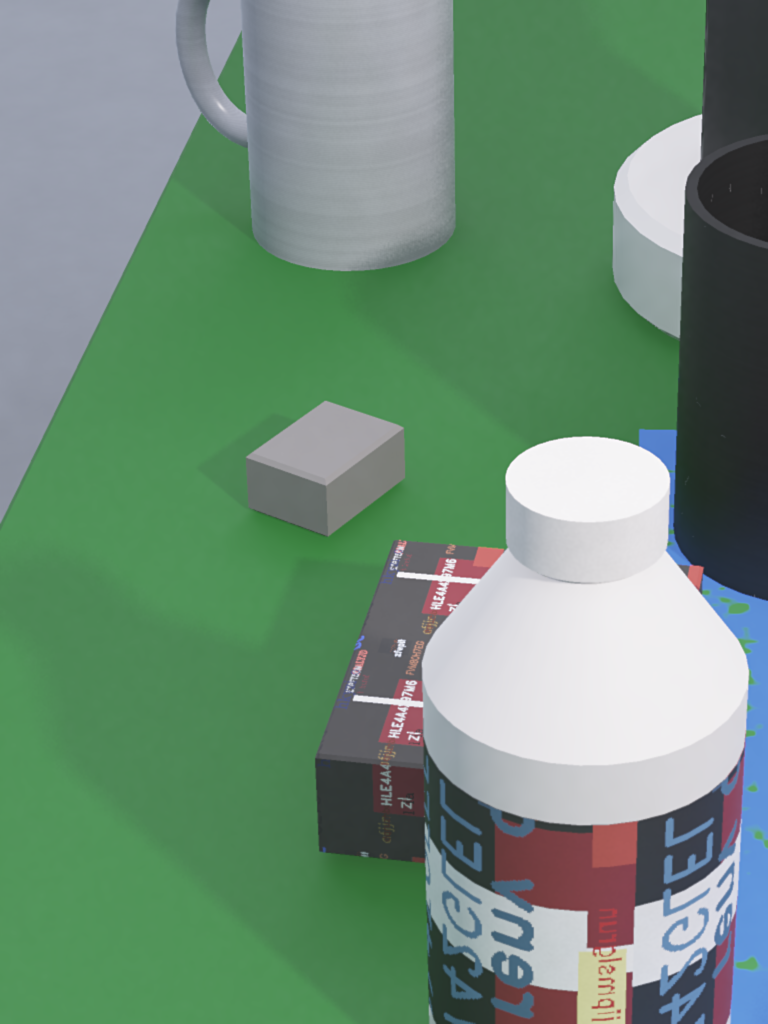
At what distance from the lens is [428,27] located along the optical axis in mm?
881

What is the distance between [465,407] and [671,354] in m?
0.068

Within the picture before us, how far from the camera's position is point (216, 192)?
96.3 centimetres

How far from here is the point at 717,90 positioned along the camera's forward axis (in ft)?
2.793

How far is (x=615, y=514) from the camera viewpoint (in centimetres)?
52.2

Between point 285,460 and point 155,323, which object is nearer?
point 285,460

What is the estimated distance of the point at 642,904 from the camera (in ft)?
1.797

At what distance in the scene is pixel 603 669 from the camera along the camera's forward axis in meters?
0.529

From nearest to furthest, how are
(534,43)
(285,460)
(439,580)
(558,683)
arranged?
(558,683) → (439,580) → (285,460) → (534,43)

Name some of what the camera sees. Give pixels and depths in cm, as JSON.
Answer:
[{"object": "block", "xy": [325, 468], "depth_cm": 77.5}]

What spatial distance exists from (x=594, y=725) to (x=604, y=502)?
4.1 cm

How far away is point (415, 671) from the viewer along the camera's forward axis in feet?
2.209

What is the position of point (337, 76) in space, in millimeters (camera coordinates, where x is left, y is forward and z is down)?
(14, 877, -132)

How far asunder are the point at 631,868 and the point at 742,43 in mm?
358

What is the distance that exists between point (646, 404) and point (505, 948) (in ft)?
1.005

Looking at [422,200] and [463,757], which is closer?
[463,757]

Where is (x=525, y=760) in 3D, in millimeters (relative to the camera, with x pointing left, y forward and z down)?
(-26, 531, 45)

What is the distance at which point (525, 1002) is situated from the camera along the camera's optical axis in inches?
22.12
